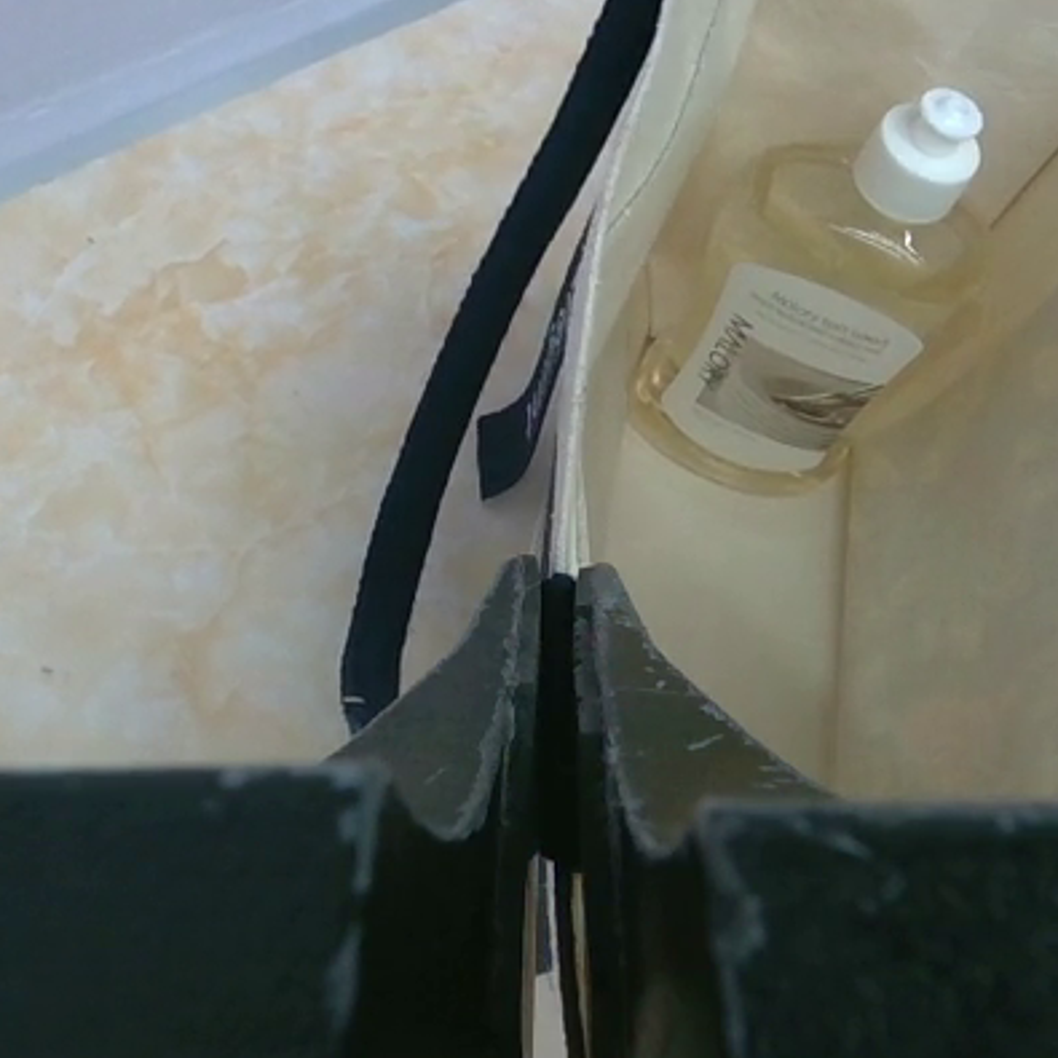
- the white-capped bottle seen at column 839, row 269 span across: 7.6 cm
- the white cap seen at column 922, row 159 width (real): 2.8 cm
